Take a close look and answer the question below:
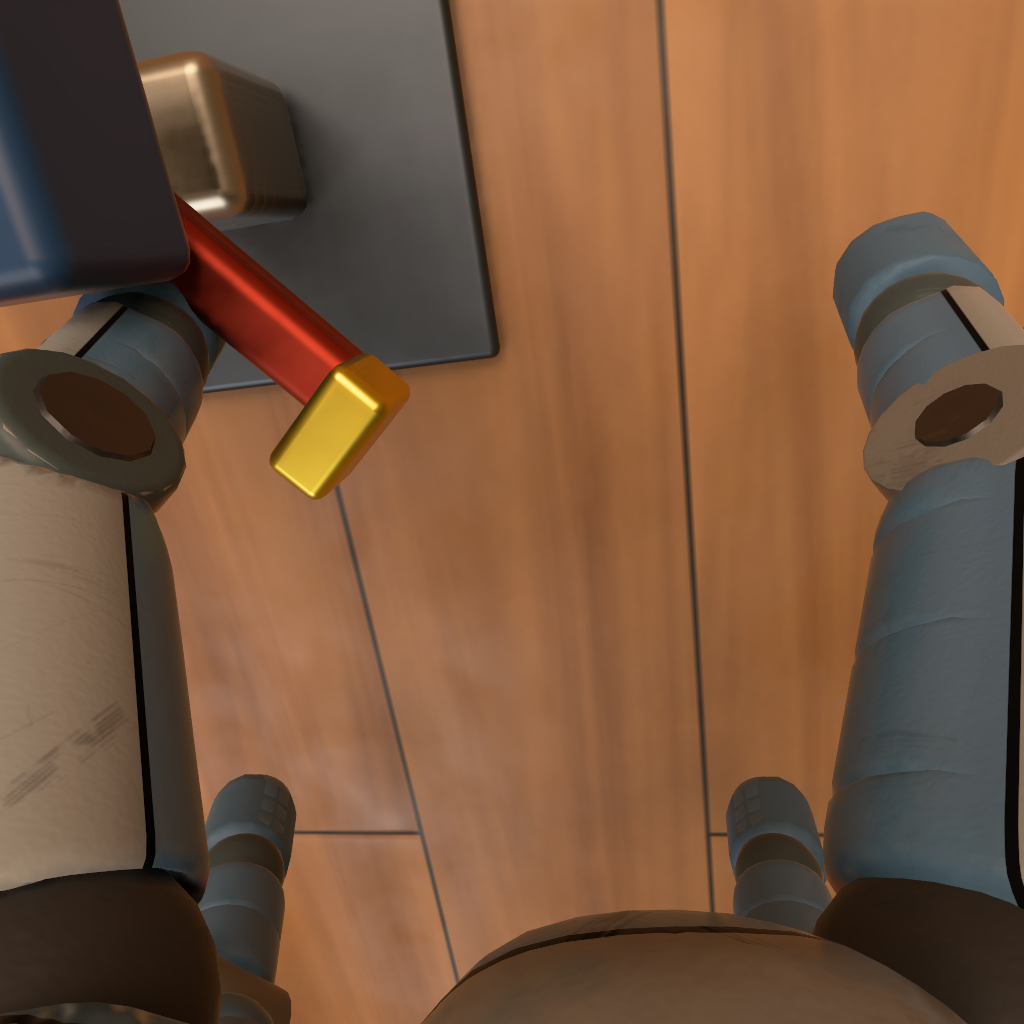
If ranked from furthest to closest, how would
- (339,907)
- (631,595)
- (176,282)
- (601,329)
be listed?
(339,907) > (631,595) > (601,329) > (176,282)

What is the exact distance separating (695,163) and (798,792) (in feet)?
0.511

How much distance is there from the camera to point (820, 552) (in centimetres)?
19.3

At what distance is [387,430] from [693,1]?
0.405 ft

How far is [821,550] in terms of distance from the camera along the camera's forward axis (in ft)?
0.634

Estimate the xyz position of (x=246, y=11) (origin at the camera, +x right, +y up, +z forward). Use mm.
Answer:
(-60, 114, 160)

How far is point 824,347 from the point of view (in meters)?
0.174

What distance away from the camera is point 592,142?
164 millimetres

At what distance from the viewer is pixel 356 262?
0.177 meters

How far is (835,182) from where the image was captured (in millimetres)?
160

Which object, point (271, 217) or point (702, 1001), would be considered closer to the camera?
point (702, 1001)

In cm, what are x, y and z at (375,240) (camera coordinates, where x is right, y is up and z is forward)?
(-3.4, 6.7, 17.5)

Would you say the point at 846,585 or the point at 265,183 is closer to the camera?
the point at 265,183

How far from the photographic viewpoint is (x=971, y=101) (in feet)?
0.496

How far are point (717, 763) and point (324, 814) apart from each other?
0.464 ft

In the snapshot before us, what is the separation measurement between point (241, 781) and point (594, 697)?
0.342 ft

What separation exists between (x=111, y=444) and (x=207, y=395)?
13.9cm

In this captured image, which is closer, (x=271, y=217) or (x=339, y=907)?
(x=271, y=217)

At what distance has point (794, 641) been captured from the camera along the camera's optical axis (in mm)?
204

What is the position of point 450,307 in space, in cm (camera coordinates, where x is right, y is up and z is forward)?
(-1.6, 5.2, 17.8)

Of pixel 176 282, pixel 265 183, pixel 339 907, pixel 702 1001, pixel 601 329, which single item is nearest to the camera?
pixel 702 1001

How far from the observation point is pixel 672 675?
0.704 ft

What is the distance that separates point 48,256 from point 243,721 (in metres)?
0.200
